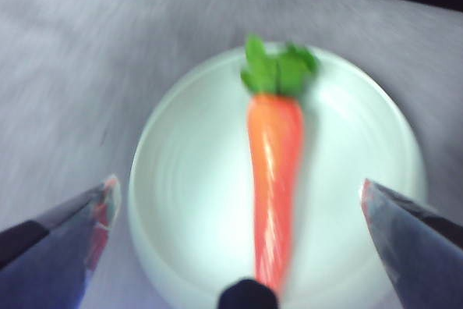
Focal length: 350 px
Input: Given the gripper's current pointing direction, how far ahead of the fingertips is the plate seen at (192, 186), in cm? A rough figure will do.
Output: approximately 12 cm
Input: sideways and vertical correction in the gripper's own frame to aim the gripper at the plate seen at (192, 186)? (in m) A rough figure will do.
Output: left: 0.04 m, down: 0.08 m
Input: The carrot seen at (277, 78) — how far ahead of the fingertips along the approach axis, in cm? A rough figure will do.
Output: approximately 12 cm
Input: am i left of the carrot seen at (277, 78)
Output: yep
